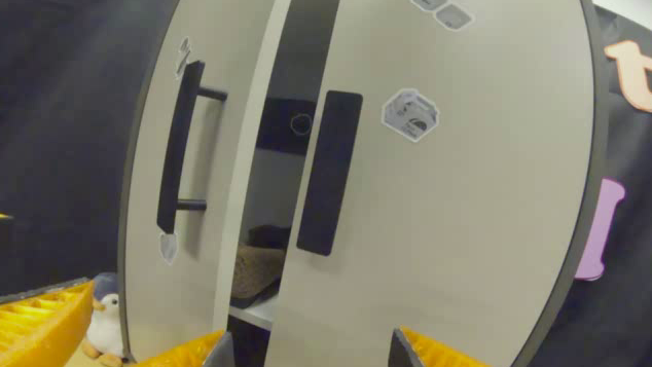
the small plush toy at (104,329) z-depth (centimetres): 47.1
the surface at (514,365) camera depth (centimetres): 20.5
more distant of the surface at (134,41) / the dark shoe at (258,267): surface at (134,41)
the surface at (309,21) range from camera (centimetres): 45.0
the dark shoe at (258,267) to the surface at (291,146) straight line (centimetres): 34.0
viewer distance to the surface at (291,146) (centimetres): 63.9
the small plush toy at (104,329) to the surface at (276,155) dist (centimetres): 53.3
deeper object, the surface at (323,195) vs the surface at (276,155): surface at (276,155)
